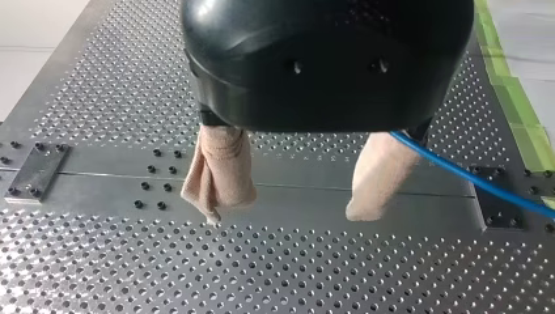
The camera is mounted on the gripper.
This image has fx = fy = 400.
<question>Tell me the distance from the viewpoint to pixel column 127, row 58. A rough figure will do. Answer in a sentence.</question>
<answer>That's 734 millimetres.</answer>
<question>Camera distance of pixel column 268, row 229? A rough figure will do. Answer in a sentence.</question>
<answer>It's about 506 millimetres away.</answer>
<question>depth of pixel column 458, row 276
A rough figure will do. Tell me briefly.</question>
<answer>Roughly 470 millimetres from the viewpoint.</answer>
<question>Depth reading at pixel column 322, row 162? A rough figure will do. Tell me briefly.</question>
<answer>578 millimetres from the camera.</answer>
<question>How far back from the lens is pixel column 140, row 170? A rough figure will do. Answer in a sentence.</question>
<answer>The camera is 567 millimetres from pixel column 140, row 170.</answer>
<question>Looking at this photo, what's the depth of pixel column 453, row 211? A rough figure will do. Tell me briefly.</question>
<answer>Close to 526 millimetres.</answer>
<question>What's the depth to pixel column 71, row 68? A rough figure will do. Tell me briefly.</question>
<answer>Estimated at 711 millimetres.</answer>
